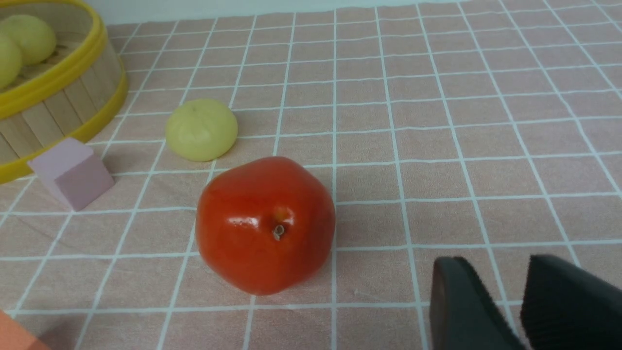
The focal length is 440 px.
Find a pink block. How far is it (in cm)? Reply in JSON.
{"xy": [70, 169], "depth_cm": 30.8}
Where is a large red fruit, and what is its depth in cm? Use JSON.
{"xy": [266, 208], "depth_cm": 21.9}
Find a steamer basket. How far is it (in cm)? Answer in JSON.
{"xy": [63, 100], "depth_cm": 35.8}
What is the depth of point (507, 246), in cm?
28.0
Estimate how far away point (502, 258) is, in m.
0.274
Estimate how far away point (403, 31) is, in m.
0.486
